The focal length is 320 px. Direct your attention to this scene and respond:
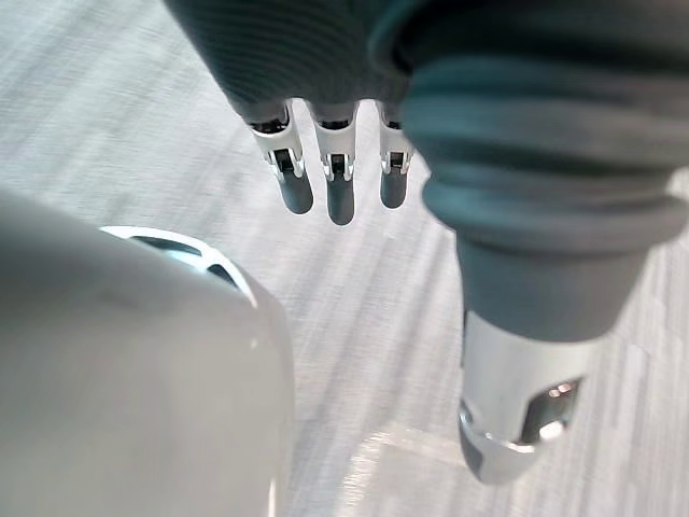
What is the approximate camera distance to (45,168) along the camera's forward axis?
419mm

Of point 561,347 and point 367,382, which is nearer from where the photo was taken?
point 561,347

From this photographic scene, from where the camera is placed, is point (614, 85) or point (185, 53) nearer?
point (614, 85)

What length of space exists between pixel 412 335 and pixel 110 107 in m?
0.595

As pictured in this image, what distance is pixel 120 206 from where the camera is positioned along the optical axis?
0.446 m

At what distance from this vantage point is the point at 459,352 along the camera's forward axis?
0.647 metres

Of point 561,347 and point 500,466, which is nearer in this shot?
point 561,347

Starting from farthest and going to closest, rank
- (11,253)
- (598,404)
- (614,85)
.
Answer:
(598,404)
(11,253)
(614,85)

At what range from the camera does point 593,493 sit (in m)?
0.770

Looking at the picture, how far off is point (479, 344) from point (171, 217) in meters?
0.503

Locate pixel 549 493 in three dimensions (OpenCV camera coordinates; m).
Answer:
(0.421, 0.487, 0.707)

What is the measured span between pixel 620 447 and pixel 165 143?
1.209 meters

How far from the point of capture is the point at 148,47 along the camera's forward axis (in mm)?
496

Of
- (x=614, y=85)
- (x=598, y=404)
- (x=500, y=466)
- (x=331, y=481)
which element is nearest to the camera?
(x=614, y=85)

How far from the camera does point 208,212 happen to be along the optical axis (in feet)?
1.611

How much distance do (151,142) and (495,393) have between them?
0.562 m

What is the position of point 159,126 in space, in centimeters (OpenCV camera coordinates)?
(-28.9, -21.0, 48.4)

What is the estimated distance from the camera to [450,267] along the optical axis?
0.676 meters

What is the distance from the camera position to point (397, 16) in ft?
0.215

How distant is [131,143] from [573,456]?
1.068 m

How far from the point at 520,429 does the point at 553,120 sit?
61 mm

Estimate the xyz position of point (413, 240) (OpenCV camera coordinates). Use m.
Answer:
(0.118, -0.055, 0.647)

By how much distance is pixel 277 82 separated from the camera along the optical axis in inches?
3.70
